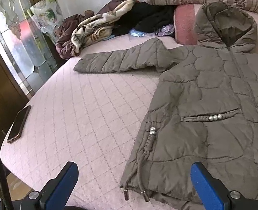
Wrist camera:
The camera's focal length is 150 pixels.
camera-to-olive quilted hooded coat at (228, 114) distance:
254 millimeters
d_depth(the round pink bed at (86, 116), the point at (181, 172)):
191 millimeters
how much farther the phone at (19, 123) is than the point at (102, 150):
135 millimeters
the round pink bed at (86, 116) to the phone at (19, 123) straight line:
284 millimeters
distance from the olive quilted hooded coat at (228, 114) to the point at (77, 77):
526 millimeters
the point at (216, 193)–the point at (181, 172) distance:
137 millimeters
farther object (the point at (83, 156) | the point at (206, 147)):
the point at (83, 156)
